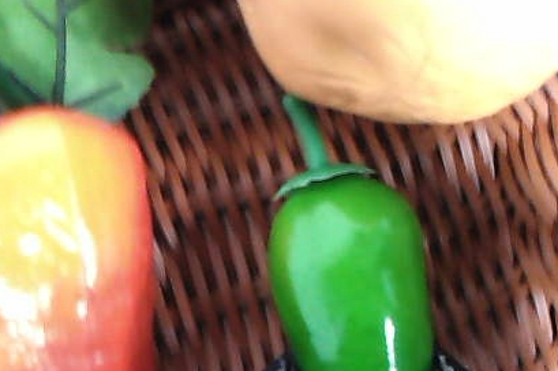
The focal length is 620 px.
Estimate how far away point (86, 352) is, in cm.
12.3
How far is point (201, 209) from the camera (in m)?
0.160
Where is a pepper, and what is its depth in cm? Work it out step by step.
Location: (358, 370)
Edge pixels: (289, 342), (433, 326)
Apparent span = √((433 − 289)² + (342 − 326)²) = 145 px
Real span ≈ 2.8 cm
Depth = focal length × real span ÷ apparent span = 620 × 2.8 ÷ 145 = 12.0 cm
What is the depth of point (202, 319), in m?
0.159
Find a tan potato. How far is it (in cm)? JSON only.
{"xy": [457, 7], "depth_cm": 9.0}
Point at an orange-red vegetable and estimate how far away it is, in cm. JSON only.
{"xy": [48, 293], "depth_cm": 12.0}
